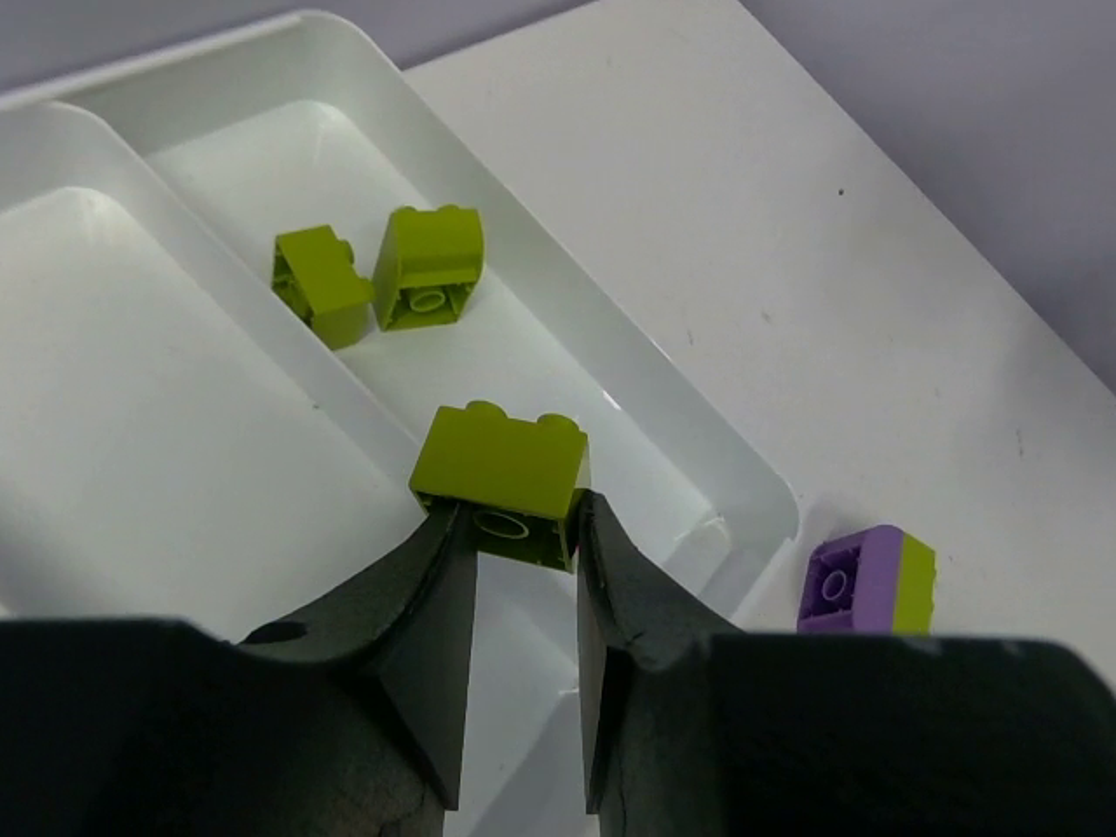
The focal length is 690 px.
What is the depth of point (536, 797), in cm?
21.3
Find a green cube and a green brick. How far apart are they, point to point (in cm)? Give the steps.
Green cube: pixel (517, 469), depth ≈ 13.1 cm
Green brick: pixel (316, 279), depth ≈ 22.3 cm
Gap across the image ≈ 9.0 cm
Depth gap = 22.3 − 13.1 = 9.2 cm
Straight-line distance = √(gap across the image² + depth gap²) = √(9.0² + 9.2²) = 12.9 cm
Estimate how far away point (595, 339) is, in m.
0.276
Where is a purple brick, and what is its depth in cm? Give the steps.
Position in the image: (850, 588)
Edges: (807, 574), (897, 585)
Apparent size = √((897 − 807)² + (585 − 574)²) = 91 px
Real size ≈ 3.6 cm
Distance = focal length × real size / apparent size = 690 × 3.6 / 91 = 27.3 cm
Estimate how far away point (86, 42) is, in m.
0.207
